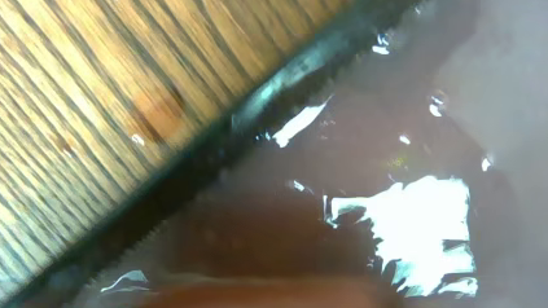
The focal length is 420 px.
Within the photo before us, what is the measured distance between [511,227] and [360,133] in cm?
4.2

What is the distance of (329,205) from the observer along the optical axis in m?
0.09

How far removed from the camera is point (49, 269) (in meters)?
0.10

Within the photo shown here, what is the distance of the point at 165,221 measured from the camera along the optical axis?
9.4 centimetres

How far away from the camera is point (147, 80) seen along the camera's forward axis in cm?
9.7

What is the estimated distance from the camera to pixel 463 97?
95mm

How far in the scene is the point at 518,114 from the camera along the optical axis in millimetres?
95

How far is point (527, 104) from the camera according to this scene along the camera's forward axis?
95 mm

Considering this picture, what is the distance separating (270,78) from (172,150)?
28 mm

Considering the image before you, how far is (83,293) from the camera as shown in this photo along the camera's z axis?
0.10 metres

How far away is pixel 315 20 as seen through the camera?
97 millimetres

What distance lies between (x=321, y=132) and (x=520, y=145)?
4.6cm

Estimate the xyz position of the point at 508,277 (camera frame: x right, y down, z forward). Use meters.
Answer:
(0.055, 0.029, 0.097)

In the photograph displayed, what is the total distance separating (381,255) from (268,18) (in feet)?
0.19

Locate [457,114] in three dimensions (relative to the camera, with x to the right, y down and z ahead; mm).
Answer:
(41, -9, 95)

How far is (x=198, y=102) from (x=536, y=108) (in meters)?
0.08

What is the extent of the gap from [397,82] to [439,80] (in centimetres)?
1.1

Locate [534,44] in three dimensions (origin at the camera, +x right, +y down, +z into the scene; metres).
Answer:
(0.058, -0.024, 0.095)
